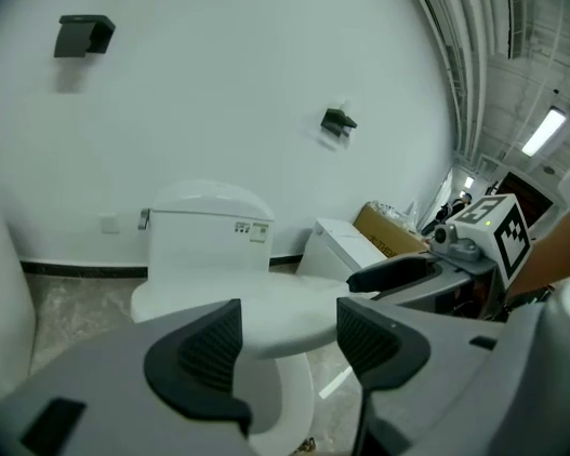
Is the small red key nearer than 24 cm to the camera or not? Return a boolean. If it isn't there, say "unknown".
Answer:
unknown
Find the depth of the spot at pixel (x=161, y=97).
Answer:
38.7 cm.
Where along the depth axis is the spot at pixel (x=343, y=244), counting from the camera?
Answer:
87.3 cm.
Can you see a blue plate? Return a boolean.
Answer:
False
